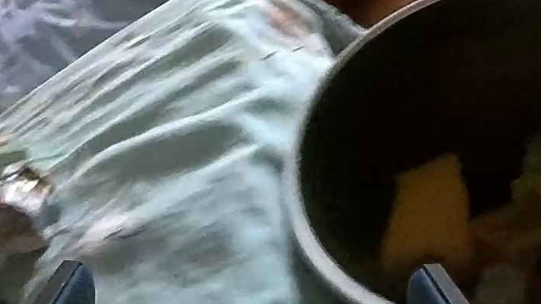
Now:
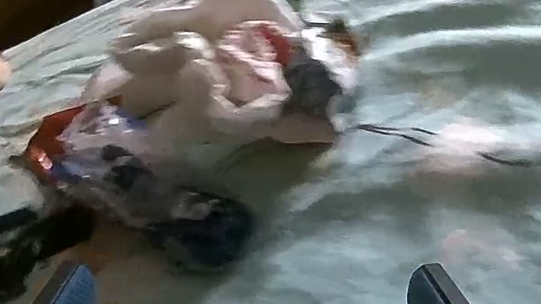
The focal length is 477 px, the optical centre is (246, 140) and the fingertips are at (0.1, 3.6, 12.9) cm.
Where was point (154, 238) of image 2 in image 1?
out of view
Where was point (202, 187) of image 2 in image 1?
out of view
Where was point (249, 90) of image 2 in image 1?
out of view
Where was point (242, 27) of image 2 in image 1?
out of view
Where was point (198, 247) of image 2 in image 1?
out of view
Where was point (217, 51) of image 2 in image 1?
out of view
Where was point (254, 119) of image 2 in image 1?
out of view
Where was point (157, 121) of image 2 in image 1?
out of view
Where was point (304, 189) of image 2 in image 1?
[29, 282]
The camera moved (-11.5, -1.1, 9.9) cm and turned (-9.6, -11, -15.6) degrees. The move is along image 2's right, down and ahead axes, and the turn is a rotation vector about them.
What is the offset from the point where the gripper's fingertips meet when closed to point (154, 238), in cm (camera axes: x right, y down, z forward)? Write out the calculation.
In image 1: out of view, so can't triangulate
Estimated depth ≈ 18.6 cm
Right of the camera ≈ -3.7 cm
Down from the camera ≈ 4.0 cm
Offset = (right, down, depth) - fingertips = (-3.7, 4.0, 18.6) - (0.1, 3.6, 12.9) = (-3.8, 0.4, 5.7) cm
Between the fingers? no
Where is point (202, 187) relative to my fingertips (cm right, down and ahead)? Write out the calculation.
In image 1: out of view, so can't triangulate
Estimated depth ≈ 18.6 cm
Right of the camera = (x - centre x) * depth / focal length = (202 - 246) * 18.6 / 477 = -1.7 cm
Down from the camera = (y - centre y) * depth / focal length = (187 - 140) * 18.6 / 477 = 1.8 cm
Offset = (right, down, depth) - fingertips = (-1.7, 1.8, 18.6) - (0.1, 3.6, 12.9) = (-1.8, -1.8, 5.7) cm
Between the fingers? no
